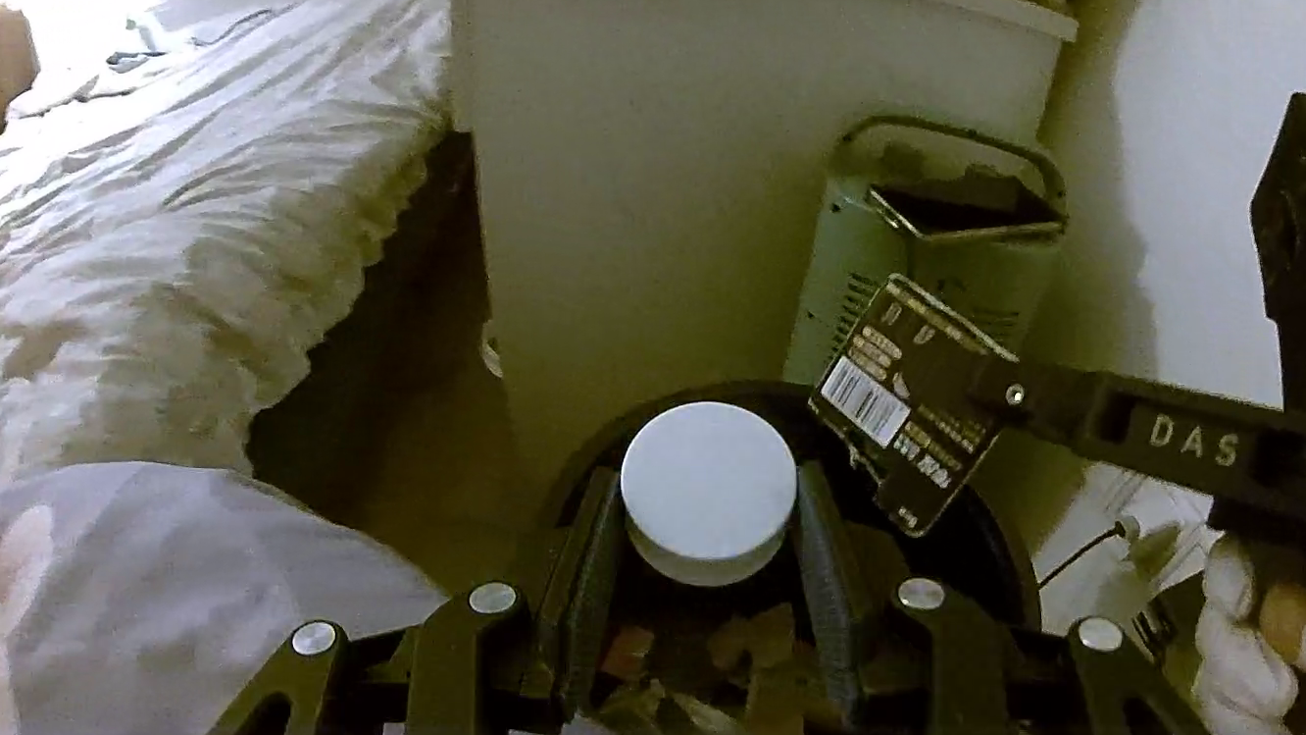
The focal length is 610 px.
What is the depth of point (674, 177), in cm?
53.9
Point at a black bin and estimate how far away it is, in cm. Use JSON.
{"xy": [1001, 547], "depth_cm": 31.1}
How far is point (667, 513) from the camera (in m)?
0.11
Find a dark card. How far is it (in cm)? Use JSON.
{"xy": [903, 424], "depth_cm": 18.7}
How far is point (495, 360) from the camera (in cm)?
71.6
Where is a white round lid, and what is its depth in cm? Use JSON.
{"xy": [706, 492], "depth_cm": 11.4}
